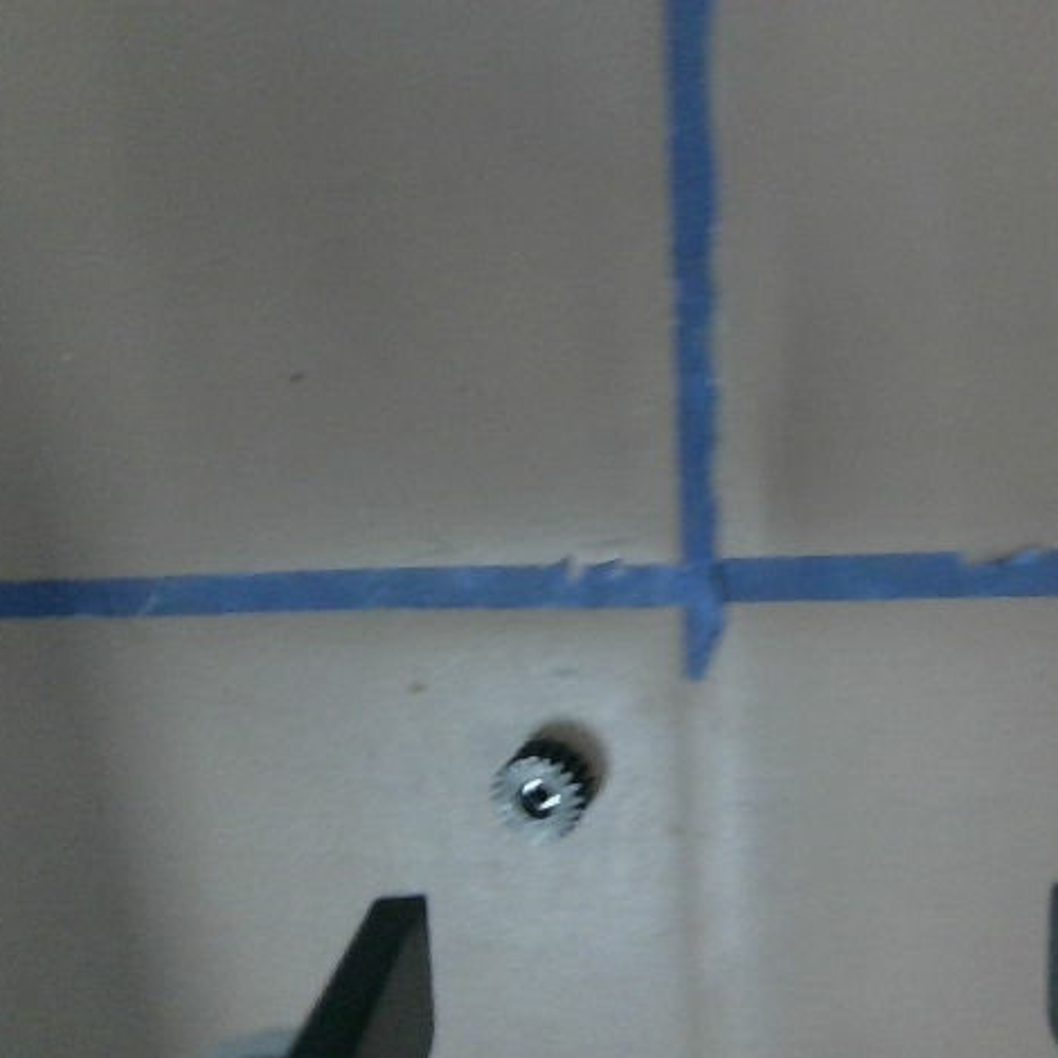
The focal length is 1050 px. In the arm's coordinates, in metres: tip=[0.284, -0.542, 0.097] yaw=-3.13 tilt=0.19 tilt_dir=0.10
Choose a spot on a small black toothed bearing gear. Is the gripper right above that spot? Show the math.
Small black toothed bearing gear: at (543, 788)
Going straight down, the gripper lands at: (779, 722)
Gap right in the image ≈ -0.061 m
Gap up in the image ≈ -0.019 m
Image right, in the arm's axes = (cos(yaw), sin(yaw)) = (cos(-3.13), sin(-3.13)) = (-1.000, -0.012)
Image up, in the arm's axes = (-sin(yaw), cos(yaw)) = (0.012, -1.000)
Move = gap right × image right + gap up × image up = -0.061 × (-1.000, -0.012) + (-0.019) × (0.012, -1.000) = (0.061, 0.020) m
Target = tip + move = (0.284, -0.542) + (0.061, 0.020) = (0.345, -0.522) m
Length of the move = √(0.061² + 0.020²) = 0.064 m
Lined up (within 0.02 m)? 0.064 ≥ 0.02, so no
